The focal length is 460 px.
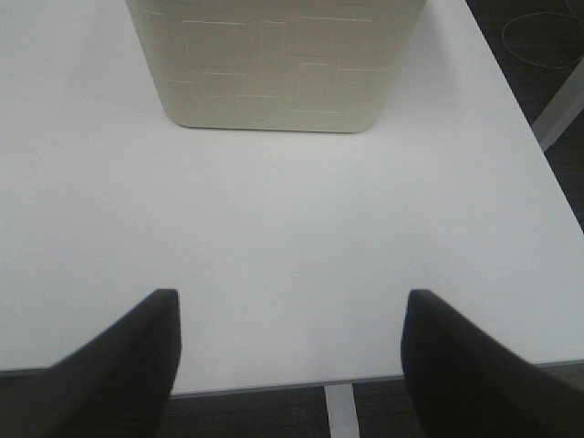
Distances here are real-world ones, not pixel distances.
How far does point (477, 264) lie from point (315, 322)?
0.450 feet

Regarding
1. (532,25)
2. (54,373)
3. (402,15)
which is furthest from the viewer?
(532,25)

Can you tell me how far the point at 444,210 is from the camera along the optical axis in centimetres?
38.5

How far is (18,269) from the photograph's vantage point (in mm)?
339

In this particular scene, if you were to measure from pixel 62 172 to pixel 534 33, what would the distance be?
1.854 meters

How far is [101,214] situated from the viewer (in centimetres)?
36.7

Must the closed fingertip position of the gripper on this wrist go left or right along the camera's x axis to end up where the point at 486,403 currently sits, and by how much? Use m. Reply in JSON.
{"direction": "right", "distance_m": 0.032}

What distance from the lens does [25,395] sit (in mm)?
70

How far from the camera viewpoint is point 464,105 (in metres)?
0.452

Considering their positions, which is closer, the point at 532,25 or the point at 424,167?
the point at 424,167

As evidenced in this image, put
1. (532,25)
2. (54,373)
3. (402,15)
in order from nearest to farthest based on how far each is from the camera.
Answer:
1. (54,373)
2. (402,15)
3. (532,25)

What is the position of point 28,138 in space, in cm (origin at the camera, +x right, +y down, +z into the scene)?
(-23.1, -5.7, 40.4)

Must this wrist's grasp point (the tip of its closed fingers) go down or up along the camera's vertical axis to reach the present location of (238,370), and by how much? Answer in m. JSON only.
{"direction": "down", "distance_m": 0.080}

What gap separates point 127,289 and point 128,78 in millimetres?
217

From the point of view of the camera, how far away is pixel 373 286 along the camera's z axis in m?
0.344

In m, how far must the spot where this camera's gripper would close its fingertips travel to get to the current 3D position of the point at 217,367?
0.209

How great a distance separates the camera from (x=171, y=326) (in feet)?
0.358

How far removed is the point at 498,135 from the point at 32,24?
19.01 inches

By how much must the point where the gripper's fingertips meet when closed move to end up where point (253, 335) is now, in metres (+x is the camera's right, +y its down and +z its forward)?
(-0.027, 0.061, 0.200)

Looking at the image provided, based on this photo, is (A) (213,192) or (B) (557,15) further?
(B) (557,15)

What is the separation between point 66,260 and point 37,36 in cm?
26.4

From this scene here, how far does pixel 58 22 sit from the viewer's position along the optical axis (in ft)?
1.584

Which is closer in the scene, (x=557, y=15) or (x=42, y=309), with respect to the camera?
(x=42, y=309)

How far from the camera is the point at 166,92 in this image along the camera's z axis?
14.65 inches

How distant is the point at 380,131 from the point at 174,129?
19.1 centimetres

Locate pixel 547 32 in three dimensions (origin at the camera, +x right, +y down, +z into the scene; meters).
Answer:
(0.965, -0.648, 1.747)

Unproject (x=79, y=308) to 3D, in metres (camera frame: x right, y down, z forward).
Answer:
(-0.149, 0.074, 0.324)
